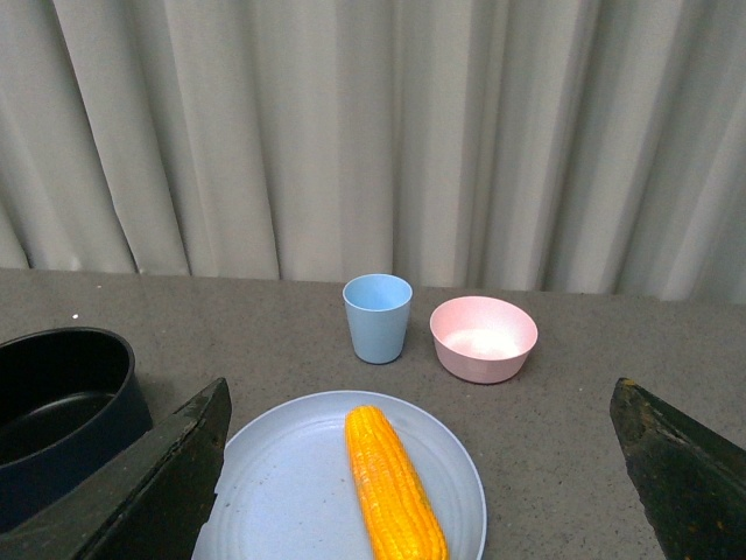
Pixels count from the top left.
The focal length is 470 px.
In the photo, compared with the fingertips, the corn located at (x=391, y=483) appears lower.
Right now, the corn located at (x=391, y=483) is 10.6 in from the gripper tips.
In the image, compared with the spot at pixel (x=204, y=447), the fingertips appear higher.
